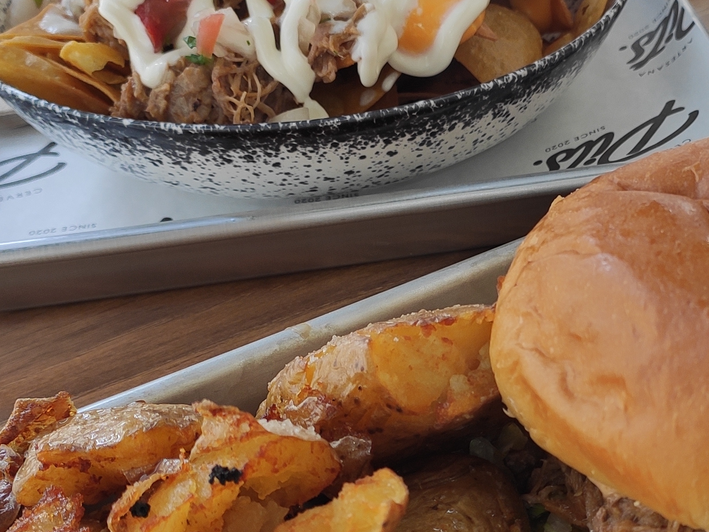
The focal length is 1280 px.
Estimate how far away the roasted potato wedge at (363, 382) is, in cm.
29.2
